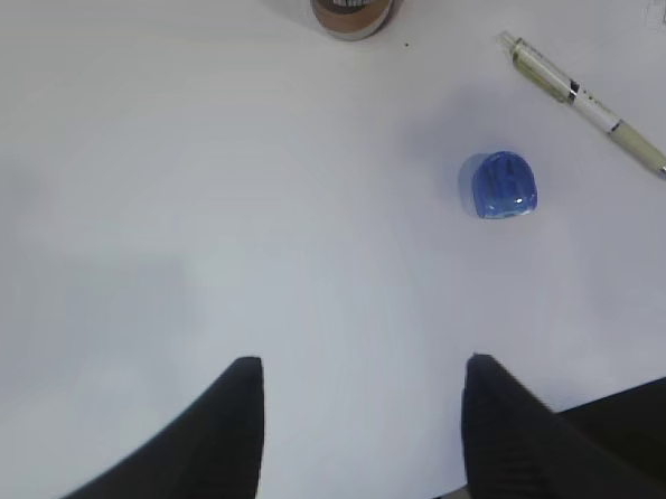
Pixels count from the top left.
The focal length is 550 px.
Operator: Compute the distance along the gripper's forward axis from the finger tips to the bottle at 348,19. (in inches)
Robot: 10.6
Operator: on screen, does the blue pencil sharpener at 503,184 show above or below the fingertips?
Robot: above
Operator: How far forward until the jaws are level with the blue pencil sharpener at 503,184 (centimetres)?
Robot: 23.3
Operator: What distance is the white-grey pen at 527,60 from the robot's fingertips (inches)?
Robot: 12.0
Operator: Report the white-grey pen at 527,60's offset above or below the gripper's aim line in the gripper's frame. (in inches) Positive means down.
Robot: -2.3
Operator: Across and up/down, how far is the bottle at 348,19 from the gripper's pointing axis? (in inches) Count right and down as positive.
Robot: [-0.3, -3.3]
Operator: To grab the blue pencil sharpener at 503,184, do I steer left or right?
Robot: right
